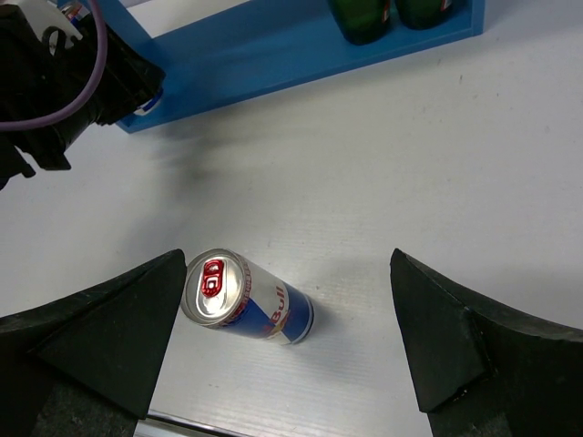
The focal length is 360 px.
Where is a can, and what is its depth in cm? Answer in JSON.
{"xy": [231, 296], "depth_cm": 22.4}
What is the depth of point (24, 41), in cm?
28.2
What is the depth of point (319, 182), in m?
0.39
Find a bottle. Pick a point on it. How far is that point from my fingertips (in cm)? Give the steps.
Where the fingertips would meet: at (286, 261), depth ≈ 14.9 cm
Bottle: at (363, 20), depth ≈ 40.7 cm
Ahead = object depth - fingertip depth = 40.7 - 14.9 = 25.8 cm
Right of the fingertips ≈ 7.9 cm
Down from the fingertips ≈ -24.3 cm
Total distance = √(ahead² + right² + down²) = √(25.8² + 7.9² + (-24.3)²) = 36.3 cm
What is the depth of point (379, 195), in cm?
36.0
